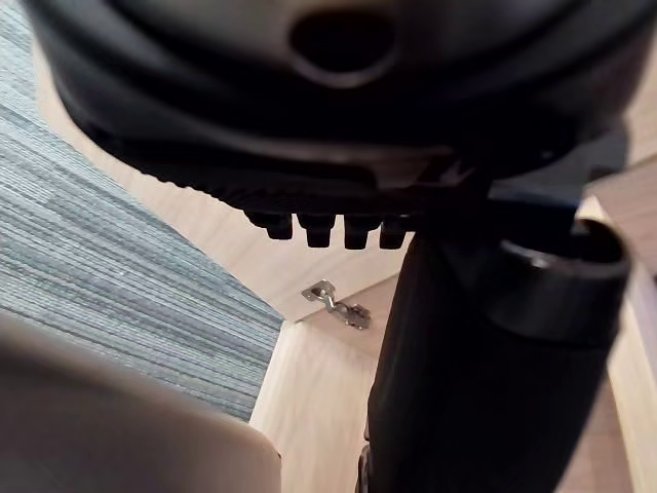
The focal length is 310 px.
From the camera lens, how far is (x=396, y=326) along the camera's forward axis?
0.065 meters

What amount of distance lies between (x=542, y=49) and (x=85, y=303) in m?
0.503

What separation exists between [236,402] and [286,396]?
83mm

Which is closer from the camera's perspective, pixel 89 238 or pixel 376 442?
pixel 376 442

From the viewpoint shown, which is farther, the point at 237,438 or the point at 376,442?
the point at 237,438

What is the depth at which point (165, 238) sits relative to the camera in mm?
476

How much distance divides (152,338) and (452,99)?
487 millimetres

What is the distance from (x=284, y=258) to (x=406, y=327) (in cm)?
34.0

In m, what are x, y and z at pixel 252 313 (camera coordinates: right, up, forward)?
(-0.150, -0.088, 0.521)

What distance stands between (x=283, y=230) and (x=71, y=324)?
0.399 m

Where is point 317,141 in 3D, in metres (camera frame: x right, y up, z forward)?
(-0.004, 0.020, 0.049)

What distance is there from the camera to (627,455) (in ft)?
0.480

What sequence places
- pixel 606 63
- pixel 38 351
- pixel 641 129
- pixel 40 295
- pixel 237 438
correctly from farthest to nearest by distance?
pixel 40 295
pixel 641 129
pixel 237 438
pixel 38 351
pixel 606 63

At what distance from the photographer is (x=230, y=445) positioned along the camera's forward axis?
0.103m

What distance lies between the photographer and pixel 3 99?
402 mm

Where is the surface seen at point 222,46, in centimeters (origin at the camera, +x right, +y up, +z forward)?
(-1.5, 2.7, 3.9)

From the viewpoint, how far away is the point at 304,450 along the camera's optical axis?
17.05 inches

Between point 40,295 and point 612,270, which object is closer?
point 612,270

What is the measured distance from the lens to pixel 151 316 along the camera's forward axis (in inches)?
16.97

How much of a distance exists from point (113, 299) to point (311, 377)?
296 millimetres

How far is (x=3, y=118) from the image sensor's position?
1.299 feet

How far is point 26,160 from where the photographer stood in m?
0.400

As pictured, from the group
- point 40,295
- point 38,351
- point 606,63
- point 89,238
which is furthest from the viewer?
point 89,238
